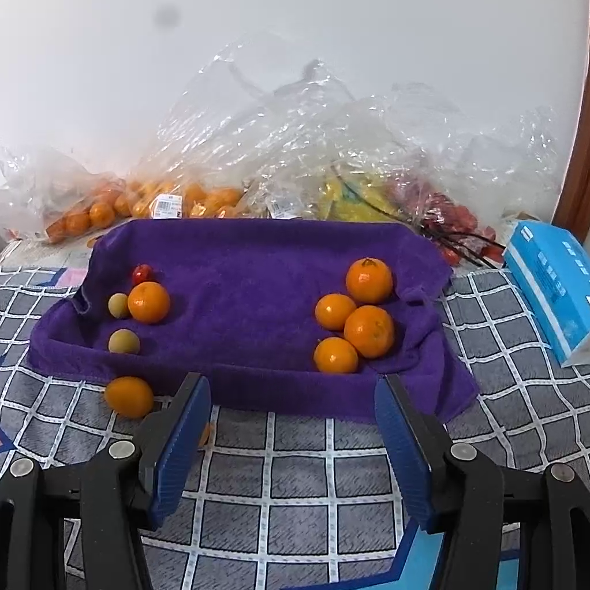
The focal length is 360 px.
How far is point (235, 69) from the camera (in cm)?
34.3
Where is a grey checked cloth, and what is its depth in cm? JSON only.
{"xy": [287, 500], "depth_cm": 20.1}
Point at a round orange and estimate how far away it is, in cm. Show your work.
Pixel: (367, 329)
Opposite edges: (353, 312), (389, 349)
Size in pixels = sqrt((389 - 353)^2 + (349 - 312)^2) = 52 px
True size ≈ 4.1 cm
Depth = focal length * true size / size in pixels = 360 * 4.1 / 52 = 28.4 cm
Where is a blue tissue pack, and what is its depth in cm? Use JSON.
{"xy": [582, 318], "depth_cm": 23.3}
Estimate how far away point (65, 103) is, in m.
0.433
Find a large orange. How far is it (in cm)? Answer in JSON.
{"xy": [149, 300], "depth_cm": 30.9}
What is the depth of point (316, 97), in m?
0.412
